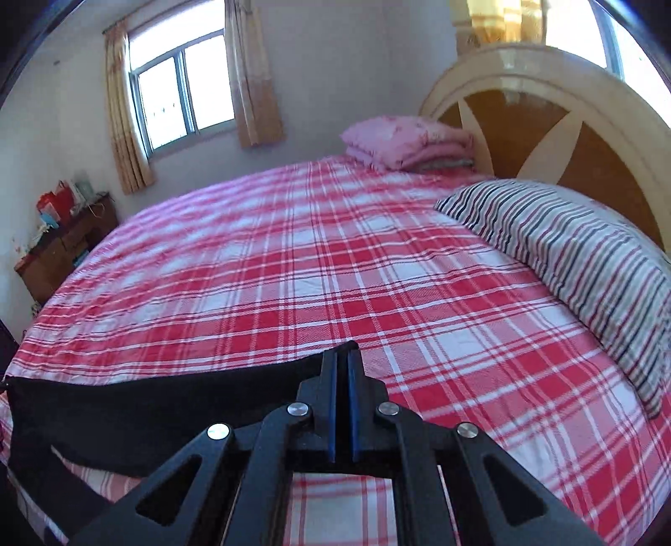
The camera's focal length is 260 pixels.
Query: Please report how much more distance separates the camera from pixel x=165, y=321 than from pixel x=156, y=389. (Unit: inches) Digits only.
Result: 9.6
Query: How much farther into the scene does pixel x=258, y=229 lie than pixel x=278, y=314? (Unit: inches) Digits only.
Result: 10.1
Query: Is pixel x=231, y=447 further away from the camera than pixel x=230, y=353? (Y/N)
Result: N.
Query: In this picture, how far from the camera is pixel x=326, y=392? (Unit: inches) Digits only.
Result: 3.6
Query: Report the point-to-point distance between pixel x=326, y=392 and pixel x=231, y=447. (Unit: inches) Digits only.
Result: 1.6
